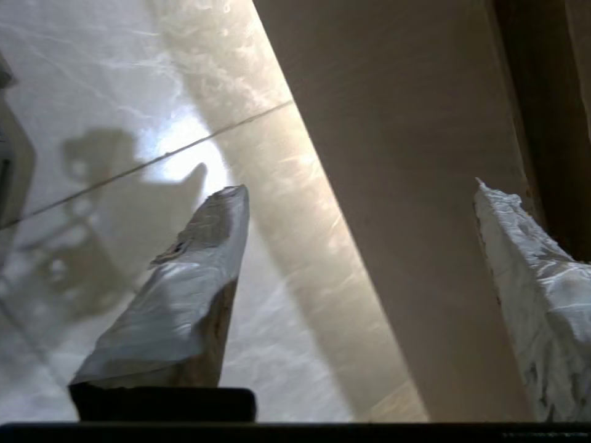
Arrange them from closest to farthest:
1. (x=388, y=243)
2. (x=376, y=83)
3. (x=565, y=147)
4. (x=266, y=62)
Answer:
(x=565, y=147), (x=376, y=83), (x=388, y=243), (x=266, y=62)

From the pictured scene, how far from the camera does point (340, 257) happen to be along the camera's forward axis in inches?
25.92

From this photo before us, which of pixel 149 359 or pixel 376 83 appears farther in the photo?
pixel 376 83

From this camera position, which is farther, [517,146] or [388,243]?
[388,243]

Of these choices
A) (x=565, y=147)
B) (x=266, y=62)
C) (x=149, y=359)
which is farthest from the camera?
(x=266, y=62)

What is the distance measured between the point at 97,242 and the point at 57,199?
0.249 feet

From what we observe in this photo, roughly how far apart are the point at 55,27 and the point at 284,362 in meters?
0.563

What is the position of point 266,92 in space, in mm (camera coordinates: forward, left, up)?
(588, 41, 189)

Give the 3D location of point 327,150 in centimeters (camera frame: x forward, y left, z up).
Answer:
(35.5, -3.0, 6.4)

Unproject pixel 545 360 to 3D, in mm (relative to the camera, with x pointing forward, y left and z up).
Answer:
(74, -50, -28)

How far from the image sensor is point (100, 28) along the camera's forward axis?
0.521 meters

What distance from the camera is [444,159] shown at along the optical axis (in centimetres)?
20.9

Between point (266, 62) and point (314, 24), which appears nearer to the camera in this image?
point (314, 24)

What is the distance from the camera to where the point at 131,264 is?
23.11 inches

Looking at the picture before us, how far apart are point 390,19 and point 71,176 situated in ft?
1.579

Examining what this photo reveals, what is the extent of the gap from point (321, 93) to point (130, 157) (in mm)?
343

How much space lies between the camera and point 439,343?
337 mm

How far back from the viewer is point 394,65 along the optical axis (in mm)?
211

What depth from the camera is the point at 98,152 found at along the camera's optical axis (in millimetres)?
542

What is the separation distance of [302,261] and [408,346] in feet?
0.855

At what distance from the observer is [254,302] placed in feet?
2.049

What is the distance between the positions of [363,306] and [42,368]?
0.484 metres

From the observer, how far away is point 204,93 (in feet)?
1.856
